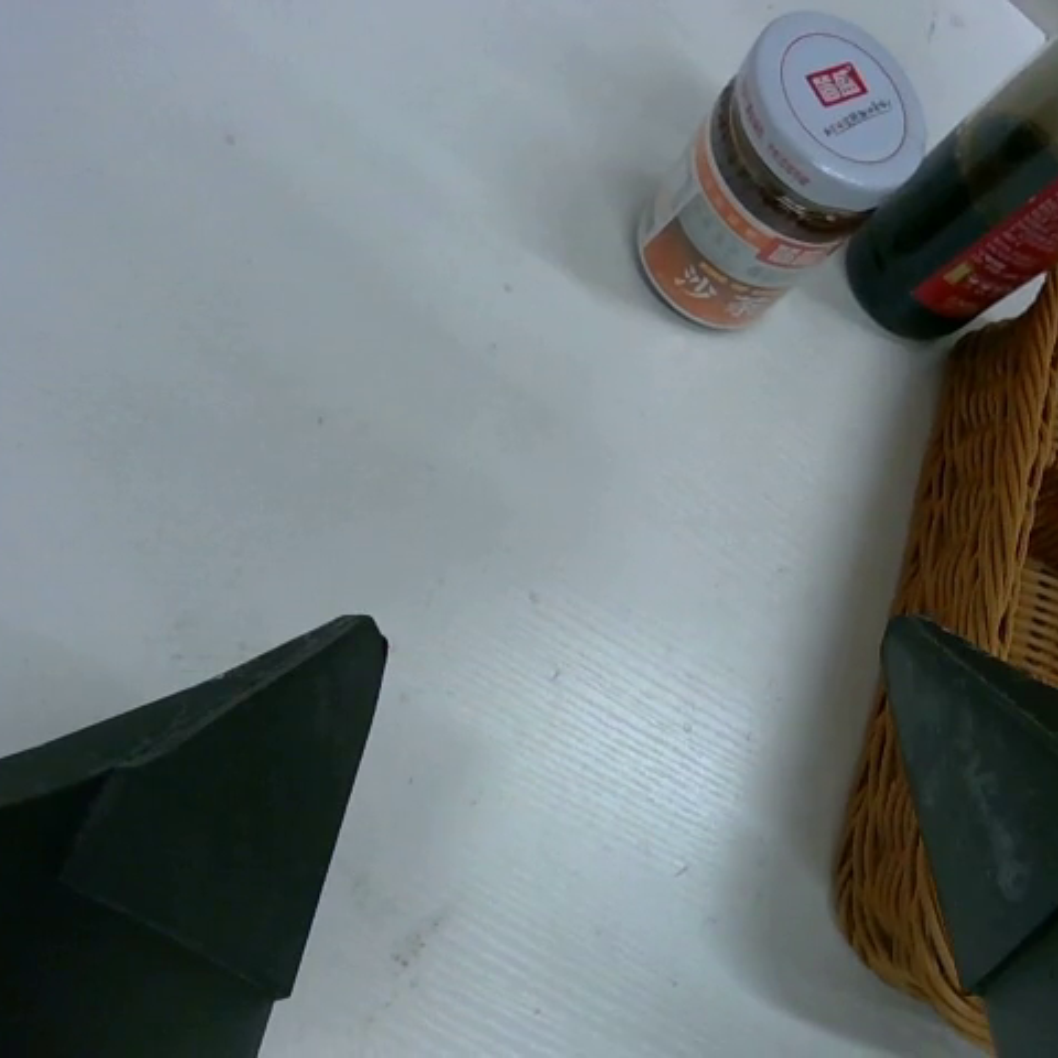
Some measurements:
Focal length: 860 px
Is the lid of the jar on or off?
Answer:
The lid of the jar is on.
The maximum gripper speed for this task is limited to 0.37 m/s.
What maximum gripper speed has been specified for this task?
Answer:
The specified maximum gripper speed is 0.37 m/s.
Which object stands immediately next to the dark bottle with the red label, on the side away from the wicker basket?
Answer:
The jar with the white lid
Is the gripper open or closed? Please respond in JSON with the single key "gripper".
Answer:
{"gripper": "open"}
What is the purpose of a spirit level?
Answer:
A spirit level is used to check whether a surface is horizontal or vertical.
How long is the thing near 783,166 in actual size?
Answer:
~0.108 m
